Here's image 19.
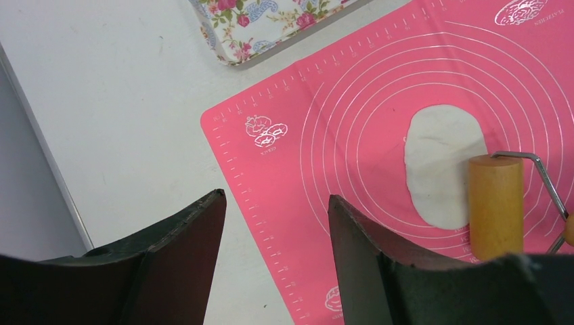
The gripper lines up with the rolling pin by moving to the right.
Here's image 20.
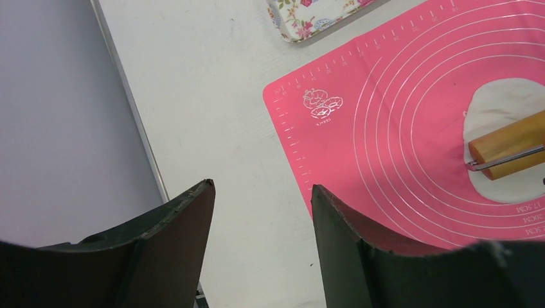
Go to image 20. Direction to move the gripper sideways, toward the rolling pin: right.
